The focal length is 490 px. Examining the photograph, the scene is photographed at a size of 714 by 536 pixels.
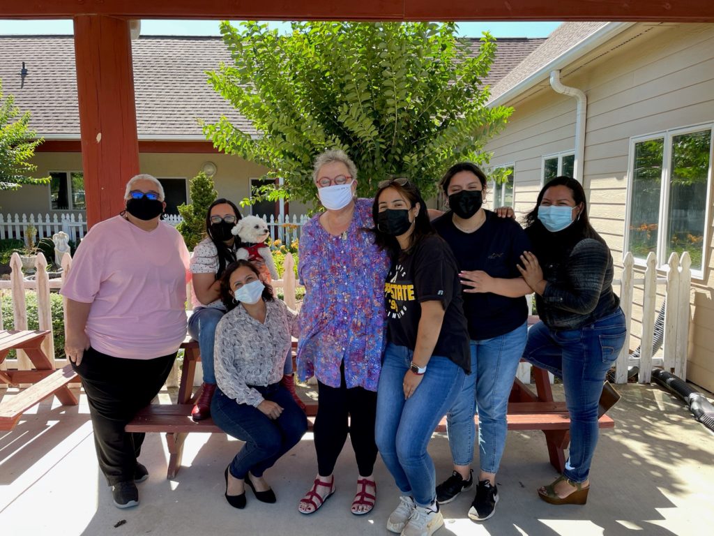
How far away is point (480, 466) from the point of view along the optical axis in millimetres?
2928

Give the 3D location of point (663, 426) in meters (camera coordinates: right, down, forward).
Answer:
(2.53, 1.31, 4.07)

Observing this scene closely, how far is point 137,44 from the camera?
682 inches

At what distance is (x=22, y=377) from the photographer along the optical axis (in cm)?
435

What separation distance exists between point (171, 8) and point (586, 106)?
5.99m

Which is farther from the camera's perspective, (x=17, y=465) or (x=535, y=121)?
(x=535, y=121)

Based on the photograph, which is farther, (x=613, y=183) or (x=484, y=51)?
(x=613, y=183)

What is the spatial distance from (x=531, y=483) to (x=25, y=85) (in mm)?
17807

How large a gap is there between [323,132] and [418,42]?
959 millimetres

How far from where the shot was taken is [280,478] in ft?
10.9

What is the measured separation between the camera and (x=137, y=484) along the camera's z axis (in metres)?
3.23

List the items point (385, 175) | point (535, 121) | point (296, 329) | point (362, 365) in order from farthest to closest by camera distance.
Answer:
point (535, 121) > point (385, 175) > point (296, 329) > point (362, 365)

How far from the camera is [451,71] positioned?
13.2ft

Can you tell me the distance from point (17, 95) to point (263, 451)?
1634 cm

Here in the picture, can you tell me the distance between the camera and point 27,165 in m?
13.1

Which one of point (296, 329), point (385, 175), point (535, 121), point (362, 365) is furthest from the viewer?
point (535, 121)

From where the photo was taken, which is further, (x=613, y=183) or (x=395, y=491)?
(x=613, y=183)

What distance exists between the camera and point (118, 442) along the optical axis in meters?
3.08

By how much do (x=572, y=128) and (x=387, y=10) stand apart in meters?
5.44

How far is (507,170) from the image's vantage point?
14.9ft

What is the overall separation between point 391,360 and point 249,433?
39.1 inches

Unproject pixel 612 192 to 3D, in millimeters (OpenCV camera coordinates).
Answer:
(3434, -1007, 6625)

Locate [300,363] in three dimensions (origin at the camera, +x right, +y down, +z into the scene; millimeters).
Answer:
(-324, 550, 2848)
